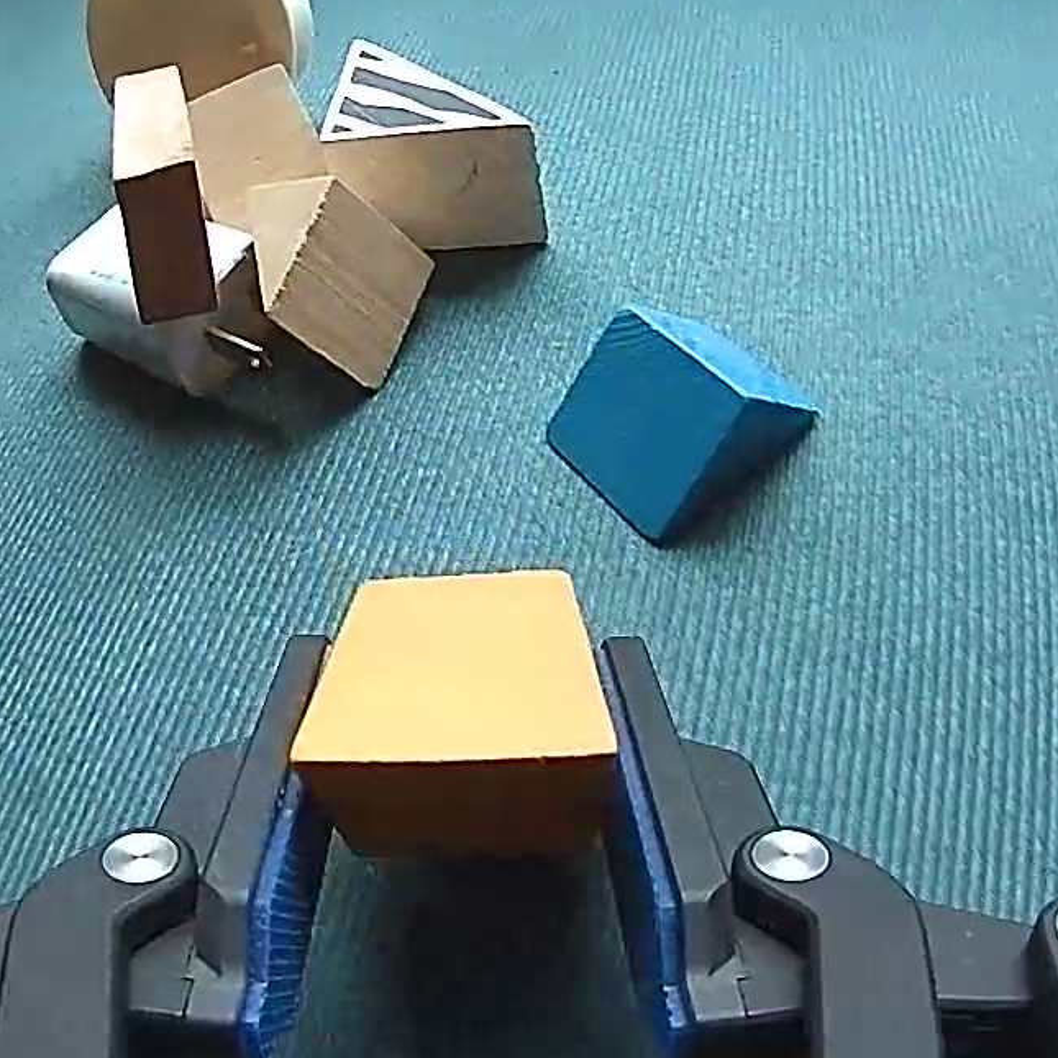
Q: Suppose a toss meant for the orange block seen at (455, 725) hit the blue block seen at (674, 414) instead. Did it go wide to the left or right of the target, as seen by the camera?
A: right
Q: Approaching the blue block seen at (674, 414) to sweep it apart from the orange block seen at (455, 725): come at it from the right or left, in camera terms?
A: left
